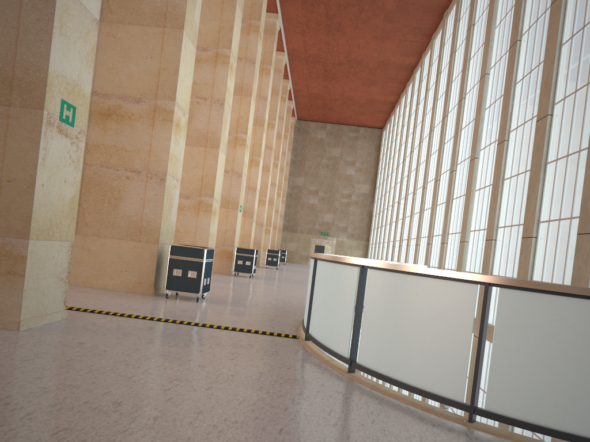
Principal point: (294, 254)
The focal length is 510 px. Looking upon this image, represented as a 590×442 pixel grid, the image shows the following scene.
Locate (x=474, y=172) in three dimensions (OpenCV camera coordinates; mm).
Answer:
(7443, -3405, 21143)

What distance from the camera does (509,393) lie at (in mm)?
5774

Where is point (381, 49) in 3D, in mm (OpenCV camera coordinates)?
(6474, -15293, 38066)

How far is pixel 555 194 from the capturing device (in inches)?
541

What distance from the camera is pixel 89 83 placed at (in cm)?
939

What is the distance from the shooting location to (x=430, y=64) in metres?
34.4

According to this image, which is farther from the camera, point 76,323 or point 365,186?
point 365,186

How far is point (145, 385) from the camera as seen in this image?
6023mm

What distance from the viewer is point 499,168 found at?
59.2 feet

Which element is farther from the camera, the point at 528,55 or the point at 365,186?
the point at 365,186

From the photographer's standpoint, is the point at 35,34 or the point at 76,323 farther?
the point at 76,323

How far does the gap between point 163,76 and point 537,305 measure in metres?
12.4

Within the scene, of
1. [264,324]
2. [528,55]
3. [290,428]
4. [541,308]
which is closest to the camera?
[290,428]

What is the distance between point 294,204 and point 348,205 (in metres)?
6.55

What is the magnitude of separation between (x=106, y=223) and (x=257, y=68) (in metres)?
17.0

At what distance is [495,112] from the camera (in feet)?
64.5

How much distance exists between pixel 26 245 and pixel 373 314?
5516mm

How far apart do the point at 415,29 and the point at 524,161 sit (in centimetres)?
2160

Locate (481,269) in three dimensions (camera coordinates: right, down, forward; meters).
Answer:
(6.99, 0.57, 19.13)

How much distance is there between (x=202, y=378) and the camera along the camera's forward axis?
21.7 ft

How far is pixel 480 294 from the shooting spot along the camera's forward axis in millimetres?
18404

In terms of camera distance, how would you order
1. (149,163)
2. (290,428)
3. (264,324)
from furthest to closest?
(149,163)
(264,324)
(290,428)

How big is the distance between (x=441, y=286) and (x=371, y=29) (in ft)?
107
